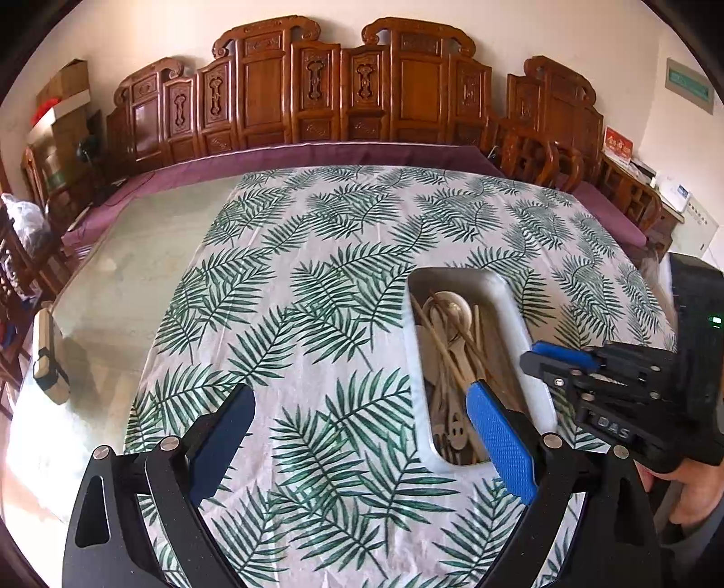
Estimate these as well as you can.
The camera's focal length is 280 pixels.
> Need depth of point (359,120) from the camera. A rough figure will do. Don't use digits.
one thousand twenty millimetres
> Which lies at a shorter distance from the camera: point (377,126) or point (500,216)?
point (500,216)
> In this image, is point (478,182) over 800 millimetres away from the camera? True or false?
false
